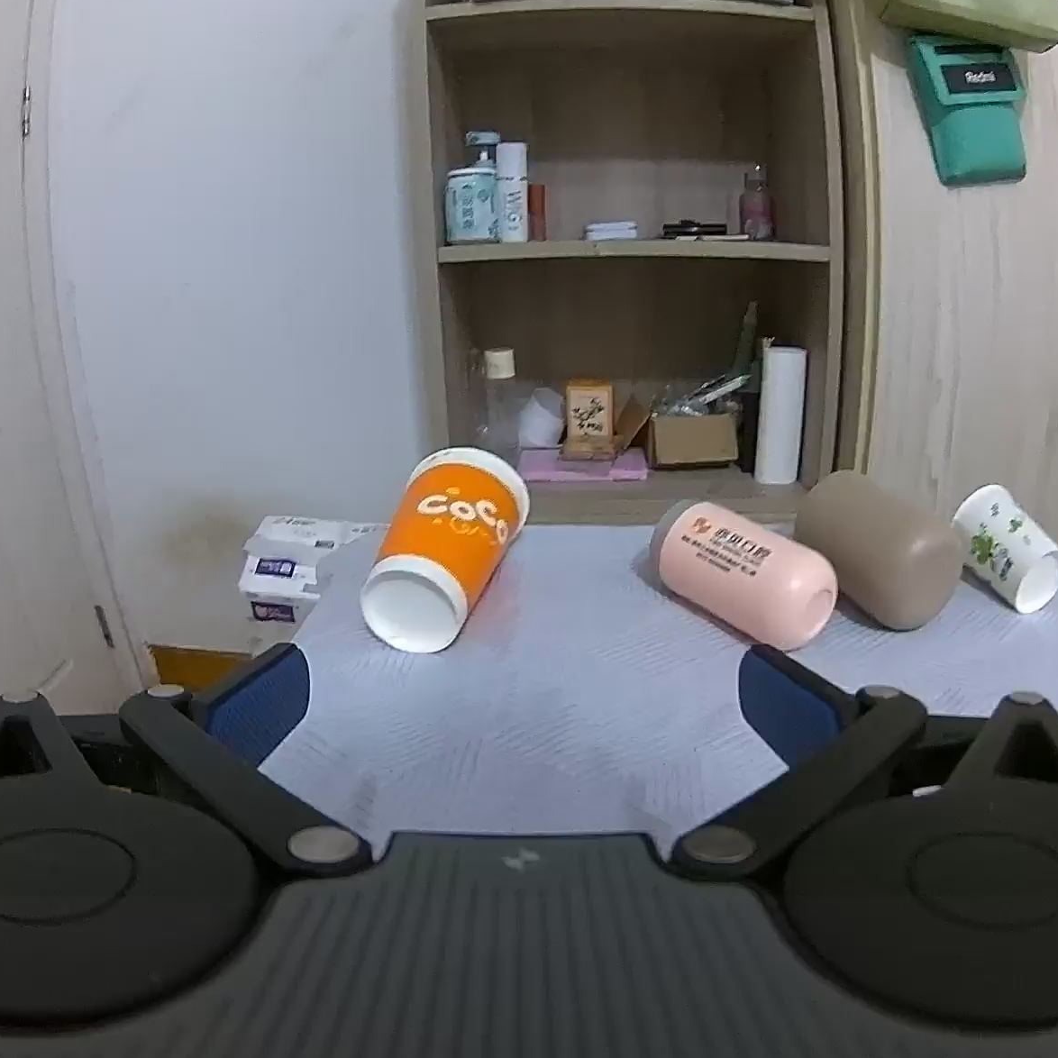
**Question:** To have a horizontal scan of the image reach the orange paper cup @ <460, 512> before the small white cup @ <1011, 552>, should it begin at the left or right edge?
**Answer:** left

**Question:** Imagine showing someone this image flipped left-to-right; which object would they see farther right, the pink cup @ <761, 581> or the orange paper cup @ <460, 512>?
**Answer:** the orange paper cup

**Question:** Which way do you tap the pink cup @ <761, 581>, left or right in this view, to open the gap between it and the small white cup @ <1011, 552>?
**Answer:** left

